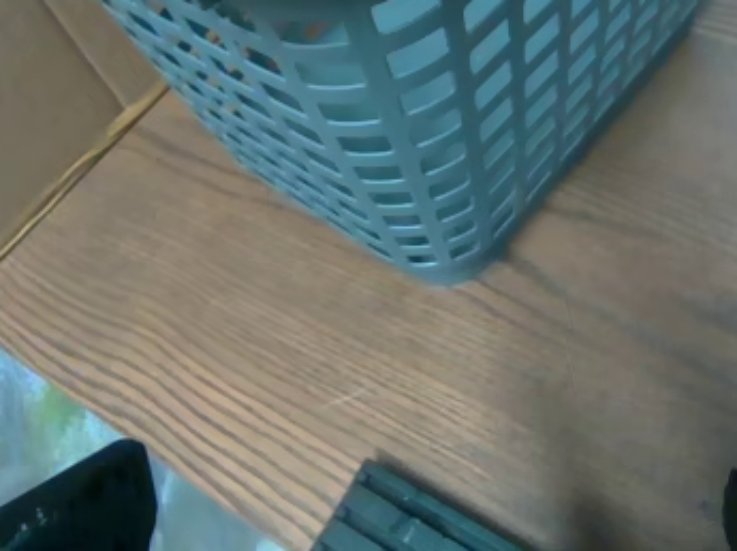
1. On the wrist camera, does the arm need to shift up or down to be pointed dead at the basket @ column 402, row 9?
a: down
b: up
b
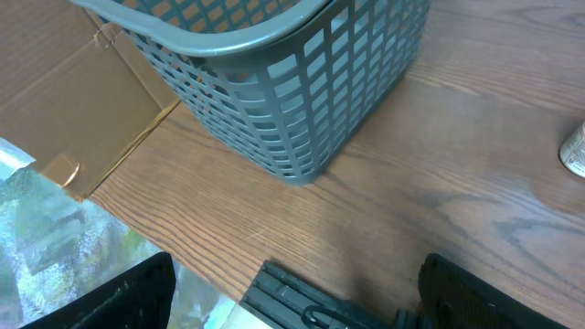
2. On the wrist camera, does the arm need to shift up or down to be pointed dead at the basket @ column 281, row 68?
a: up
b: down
a
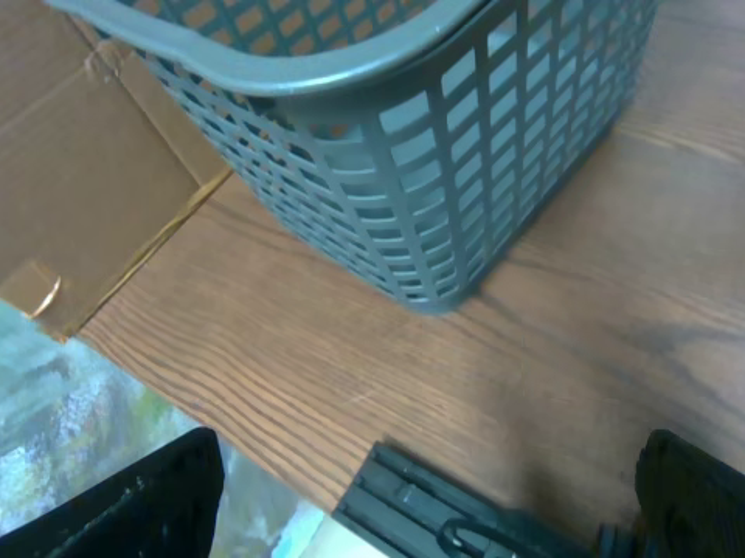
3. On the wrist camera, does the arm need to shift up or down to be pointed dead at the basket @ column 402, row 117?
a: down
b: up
b
